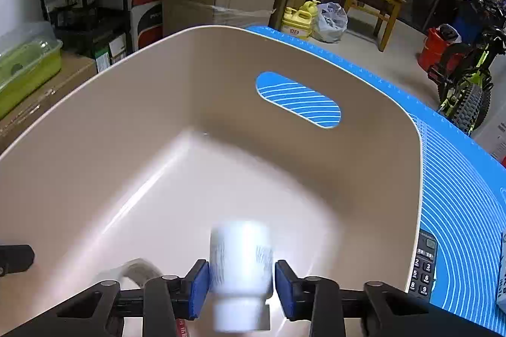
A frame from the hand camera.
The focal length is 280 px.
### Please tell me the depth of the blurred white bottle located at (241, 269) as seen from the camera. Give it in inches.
5.0 inches

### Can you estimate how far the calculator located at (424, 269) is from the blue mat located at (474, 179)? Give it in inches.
10.5 inches

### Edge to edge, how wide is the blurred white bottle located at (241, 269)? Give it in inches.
1.2 inches

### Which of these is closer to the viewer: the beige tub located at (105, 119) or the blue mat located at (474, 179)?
the beige tub

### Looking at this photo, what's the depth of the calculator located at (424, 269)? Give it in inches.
8.2 inches

